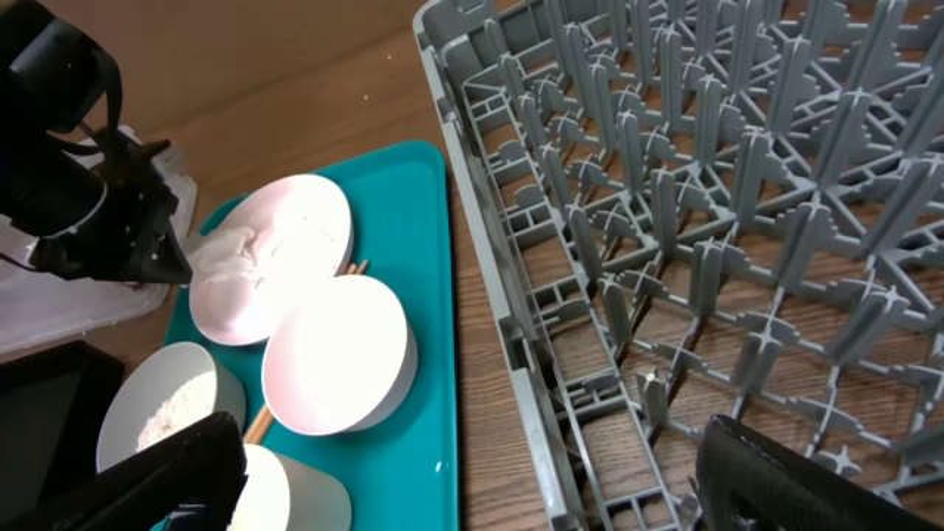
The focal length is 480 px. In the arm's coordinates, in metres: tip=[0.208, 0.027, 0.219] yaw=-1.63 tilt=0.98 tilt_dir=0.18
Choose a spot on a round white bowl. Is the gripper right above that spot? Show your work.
Round white bowl: pixel (339, 363)
Where the gripper would land: (576, 491)
Error right in the picture ≈ -0.187 m
Error up in the picture ≈ 0.099 m
Picture right, in the arm's axes = (cos(yaw), sin(yaw)) = (cos(-1.63), sin(-1.63)) = (-0.059, -0.998)
Picture up, in the arm's axes = (-sin(yaw), cos(yaw)) = (0.998, -0.059)
Move = error right × picture right + error up × picture up = -0.187 × (-0.059, -0.998) + 0.099 × (0.998, -0.059) = (0.110, 0.181) m
Goal = tip + move = (0.208, 0.027) + (0.110, 0.181) = (0.318, 0.208) m
Distance to move = √(0.110² + 0.181²) = 0.212 m
Lined up (within 0.02 m)? 0.212 ≥ 0.02, so no
